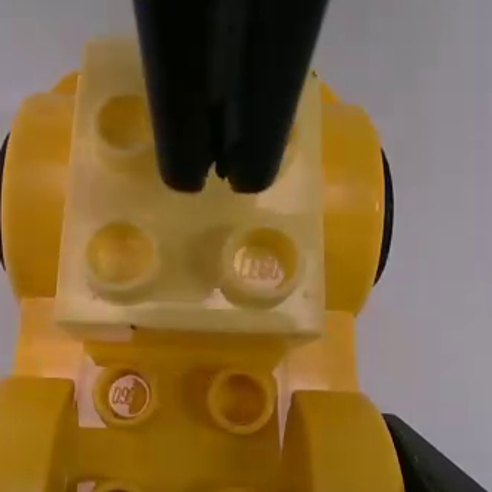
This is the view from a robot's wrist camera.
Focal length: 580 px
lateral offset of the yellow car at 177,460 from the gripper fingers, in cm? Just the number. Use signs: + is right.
+0.1
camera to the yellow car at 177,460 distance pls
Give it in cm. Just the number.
7.9
